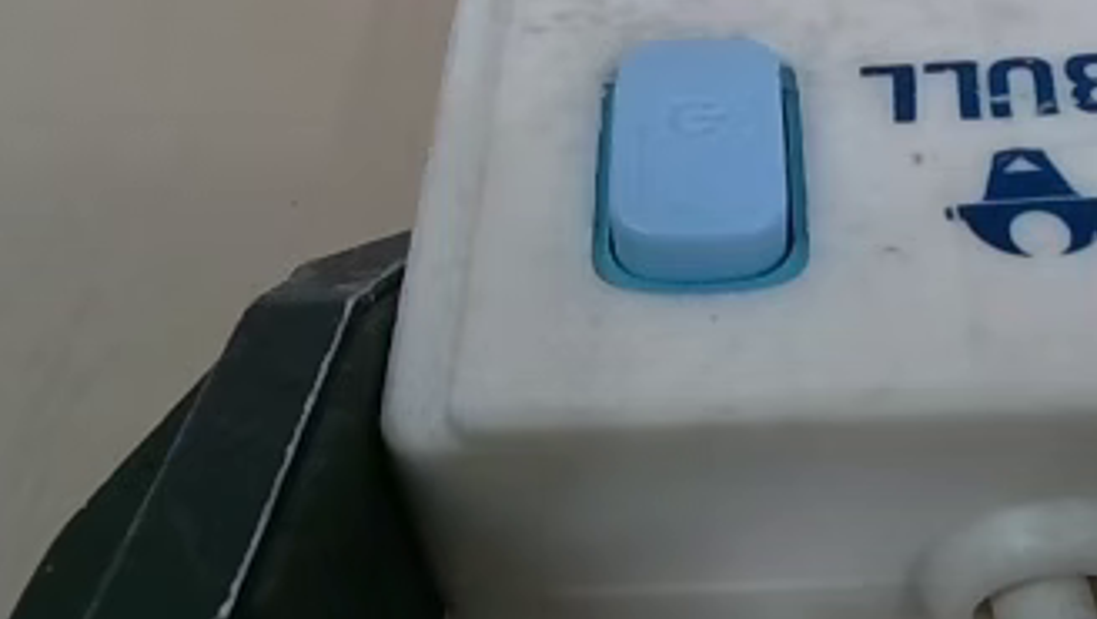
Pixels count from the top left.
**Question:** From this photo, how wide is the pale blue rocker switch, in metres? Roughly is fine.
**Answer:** Roughly 0.01 m.

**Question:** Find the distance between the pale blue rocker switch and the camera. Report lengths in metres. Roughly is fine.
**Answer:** The pale blue rocker switch sits about 0.08 m away.

